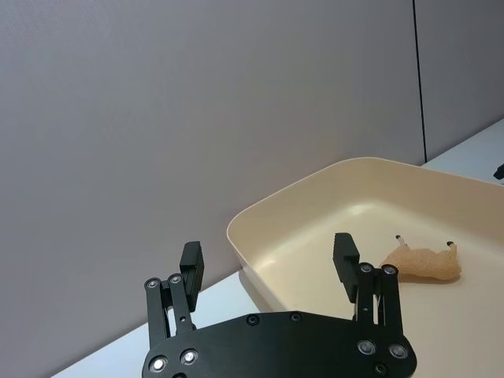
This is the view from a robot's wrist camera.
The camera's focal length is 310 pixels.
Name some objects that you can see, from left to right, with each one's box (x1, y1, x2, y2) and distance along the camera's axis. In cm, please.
black plastic part: [180, 241, 204, 312], 15.3 cm
beige plastic bin: [228, 158, 504, 378], 42.6 cm
black plastic part: [333, 233, 360, 303], 15.6 cm
orange toy animal: [382, 235, 461, 280], 30.3 cm

